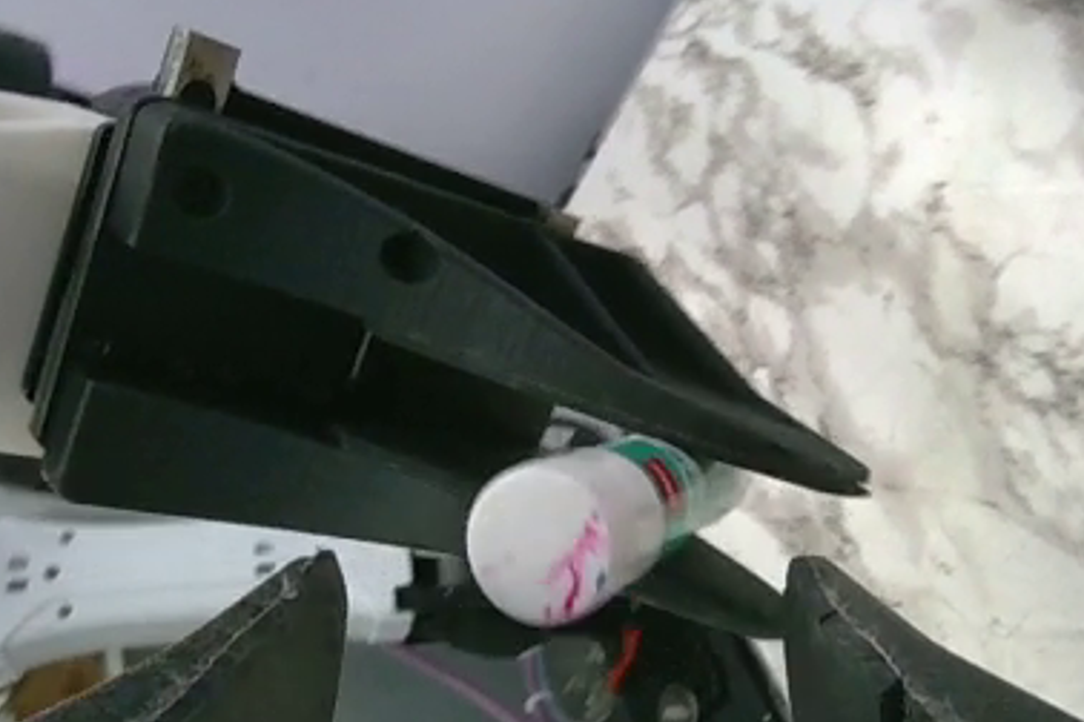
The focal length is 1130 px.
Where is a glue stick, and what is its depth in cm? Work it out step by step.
Position in the image: (569, 525)
Edge pixels: (558, 457), (641, 574)
Size in pixels = √((641 − 558)² + (574 − 457)²) = 143 px
Physical size ≈ 1.9 cm
Distance = focal length × physical size / size in pixels = 1130 × 1.9 / 143 = 15.0 cm
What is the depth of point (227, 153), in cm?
16.6
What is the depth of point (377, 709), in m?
0.894
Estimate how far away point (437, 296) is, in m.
0.178
